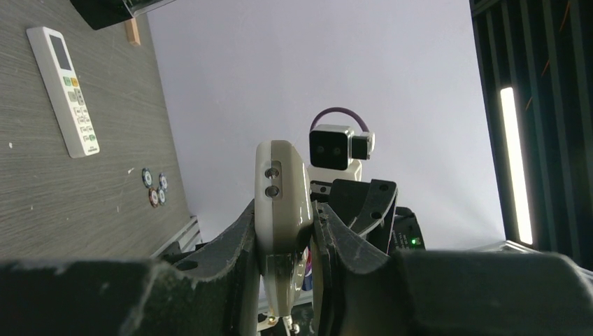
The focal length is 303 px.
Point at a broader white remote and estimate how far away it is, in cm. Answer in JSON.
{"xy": [63, 87], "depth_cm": 34.8}
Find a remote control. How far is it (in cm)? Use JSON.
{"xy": [282, 189], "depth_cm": 11.1}
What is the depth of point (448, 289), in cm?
3.2
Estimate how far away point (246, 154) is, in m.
0.85
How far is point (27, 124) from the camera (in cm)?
30.8
